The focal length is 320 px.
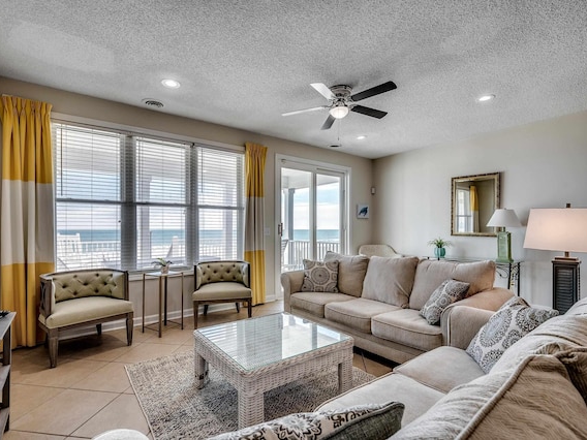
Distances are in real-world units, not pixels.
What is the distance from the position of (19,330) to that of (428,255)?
5518 millimetres

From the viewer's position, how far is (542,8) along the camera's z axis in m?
2.02

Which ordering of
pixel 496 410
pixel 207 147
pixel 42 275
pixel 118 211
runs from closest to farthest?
pixel 496 410 → pixel 42 275 → pixel 118 211 → pixel 207 147

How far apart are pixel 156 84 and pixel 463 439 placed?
3.50m

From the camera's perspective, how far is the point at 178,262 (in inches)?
160

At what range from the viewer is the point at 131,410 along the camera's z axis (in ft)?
6.58

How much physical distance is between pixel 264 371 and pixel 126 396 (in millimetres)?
1157

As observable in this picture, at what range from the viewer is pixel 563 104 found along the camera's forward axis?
364 centimetres

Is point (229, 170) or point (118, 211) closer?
point (118, 211)

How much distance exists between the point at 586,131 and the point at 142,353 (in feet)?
18.0

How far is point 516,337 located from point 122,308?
3.09m

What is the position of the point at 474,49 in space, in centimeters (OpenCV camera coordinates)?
(140, -133, 248)

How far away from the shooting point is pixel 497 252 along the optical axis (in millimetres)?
4504

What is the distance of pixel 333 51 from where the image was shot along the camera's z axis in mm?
2494

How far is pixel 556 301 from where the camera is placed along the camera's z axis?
8.69ft

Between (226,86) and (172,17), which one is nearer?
(172,17)

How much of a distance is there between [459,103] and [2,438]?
15.4 feet

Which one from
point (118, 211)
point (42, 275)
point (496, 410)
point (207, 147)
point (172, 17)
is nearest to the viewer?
point (496, 410)

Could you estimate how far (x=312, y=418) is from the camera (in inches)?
26.6

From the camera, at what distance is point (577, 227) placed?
2461 millimetres

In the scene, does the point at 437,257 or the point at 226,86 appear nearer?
the point at 226,86

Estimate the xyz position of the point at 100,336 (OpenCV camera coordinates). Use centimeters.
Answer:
(-207, 125, 333)

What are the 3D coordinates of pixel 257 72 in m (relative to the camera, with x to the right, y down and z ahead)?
(-0.33, -1.34, 2.86)
